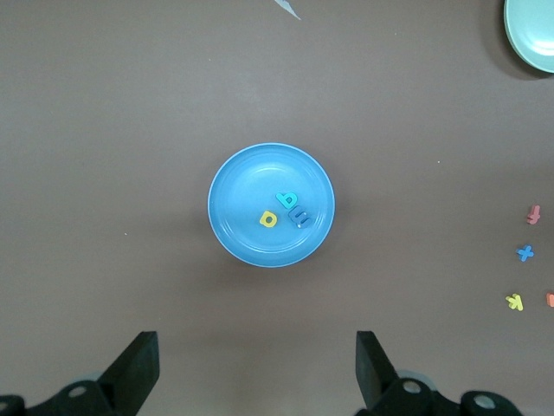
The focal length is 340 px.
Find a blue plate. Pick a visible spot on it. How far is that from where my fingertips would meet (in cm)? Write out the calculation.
Where the fingertips would meet: pixel (258, 338), depth ≈ 16.4 cm
Blue plate: pixel (272, 197), depth ≈ 54.2 cm
Forward = object depth - fingertip depth = 54.2 - 16.4 = 37.8 cm
Right of the fingertips ≈ -0.2 cm
Down from the fingertips ≈ -8.6 cm
Total distance = √(forward² + right² + down²) = √(37.8² + (-0.2)² + (-8.6)²) = 38.8 cm
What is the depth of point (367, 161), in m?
0.546
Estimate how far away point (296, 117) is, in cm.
52.5
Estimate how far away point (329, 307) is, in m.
0.591
